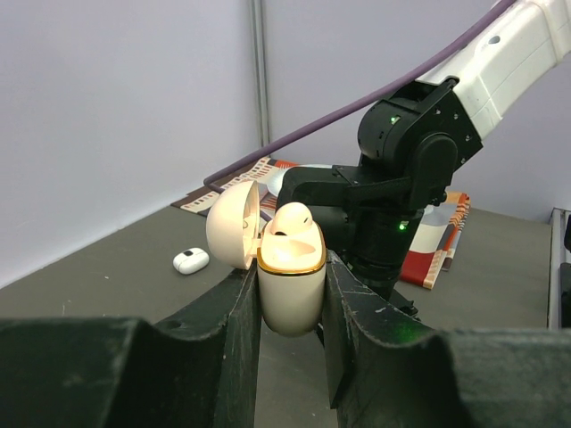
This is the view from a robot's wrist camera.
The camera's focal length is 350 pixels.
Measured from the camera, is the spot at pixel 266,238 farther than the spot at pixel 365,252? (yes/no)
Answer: no
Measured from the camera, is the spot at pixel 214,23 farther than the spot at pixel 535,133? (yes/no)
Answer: yes
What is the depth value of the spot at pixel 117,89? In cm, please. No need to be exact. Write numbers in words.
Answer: sixty-four centimetres
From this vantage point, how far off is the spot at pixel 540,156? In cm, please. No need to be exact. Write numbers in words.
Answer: sixty-eight centimetres
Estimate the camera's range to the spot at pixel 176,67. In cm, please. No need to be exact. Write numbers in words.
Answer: seventy-four centimetres
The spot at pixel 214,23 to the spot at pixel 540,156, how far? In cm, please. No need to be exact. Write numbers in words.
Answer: seventy-five centimetres
